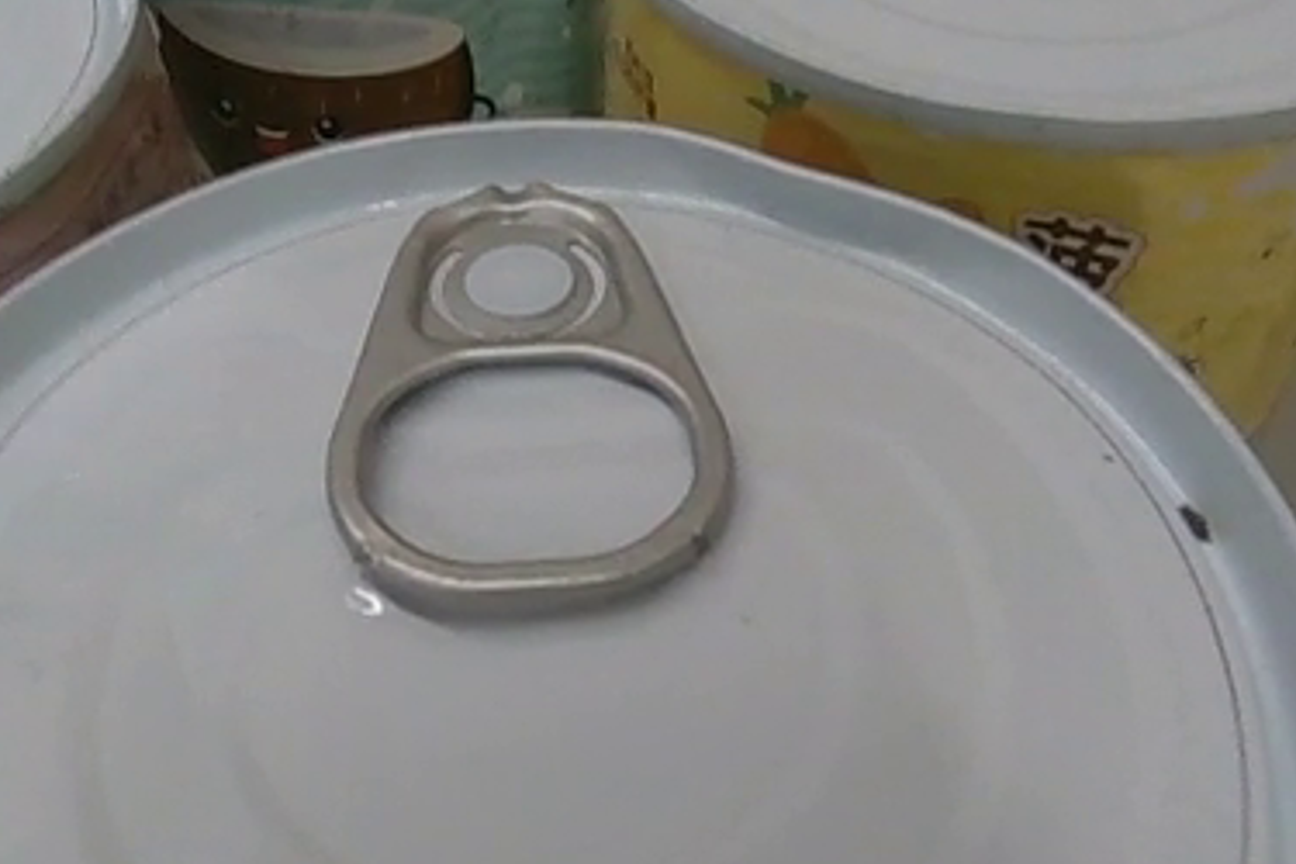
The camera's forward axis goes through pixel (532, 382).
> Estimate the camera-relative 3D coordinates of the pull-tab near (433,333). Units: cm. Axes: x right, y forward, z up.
(-0.6, 7.8, 0.3)
